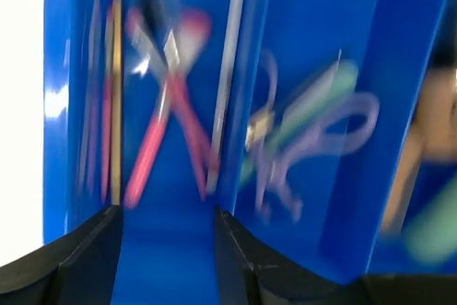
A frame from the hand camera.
**Does the mint-green tube @ (440, 231) appear on the left or right relative to the tool tip?**
Hmm, right.

**Does the TCP fall short of the mint-green tube @ (440, 231) after 8 centimeters along its heading?**
No.

